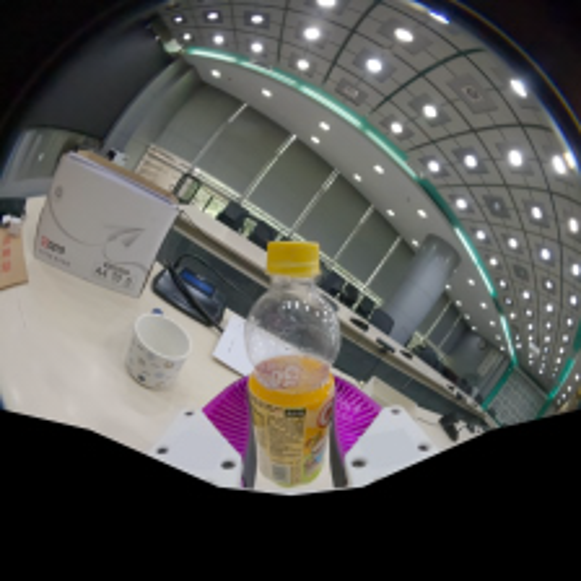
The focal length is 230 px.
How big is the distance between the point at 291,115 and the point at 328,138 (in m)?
0.850

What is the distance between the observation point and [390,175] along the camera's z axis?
11.066 ft

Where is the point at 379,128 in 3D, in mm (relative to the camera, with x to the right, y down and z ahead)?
(1235, -2235, 2348)

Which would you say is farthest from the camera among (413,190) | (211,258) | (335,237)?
(335,237)

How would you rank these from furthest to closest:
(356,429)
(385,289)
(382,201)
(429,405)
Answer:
(385,289)
(382,201)
(429,405)
(356,429)

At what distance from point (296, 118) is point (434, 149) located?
2680 millimetres

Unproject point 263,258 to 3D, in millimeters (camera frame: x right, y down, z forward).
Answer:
(-260, -299, 2116)

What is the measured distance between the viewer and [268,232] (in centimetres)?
468.2

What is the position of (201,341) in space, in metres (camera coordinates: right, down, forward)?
(-0.200, 0.114, 0.469)

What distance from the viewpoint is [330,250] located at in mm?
5650

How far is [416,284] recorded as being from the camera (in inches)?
165.37

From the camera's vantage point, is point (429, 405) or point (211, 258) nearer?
point (211, 258)

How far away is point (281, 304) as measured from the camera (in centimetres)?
10.4

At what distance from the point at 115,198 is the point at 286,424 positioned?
432 mm

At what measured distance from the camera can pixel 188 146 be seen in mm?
3813

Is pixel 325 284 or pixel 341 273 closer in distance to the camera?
pixel 325 284

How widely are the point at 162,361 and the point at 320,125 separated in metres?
4.290

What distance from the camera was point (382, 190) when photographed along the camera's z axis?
4.214 meters

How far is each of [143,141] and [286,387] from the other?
527.1 centimetres

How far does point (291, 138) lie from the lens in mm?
4306

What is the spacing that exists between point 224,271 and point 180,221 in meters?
0.517

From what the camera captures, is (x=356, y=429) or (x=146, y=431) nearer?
(x=356, y=429)

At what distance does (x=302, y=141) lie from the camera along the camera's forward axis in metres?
4.366
